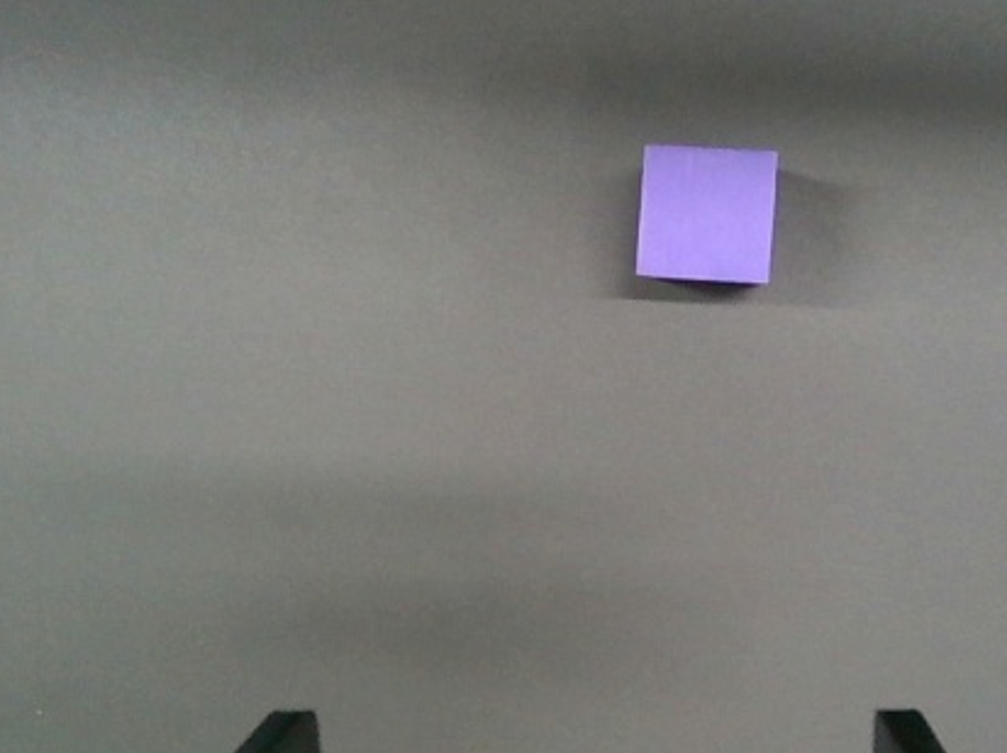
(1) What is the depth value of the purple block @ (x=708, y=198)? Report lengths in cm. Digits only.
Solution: 43.5
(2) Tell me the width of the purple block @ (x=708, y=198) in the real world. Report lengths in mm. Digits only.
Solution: 60
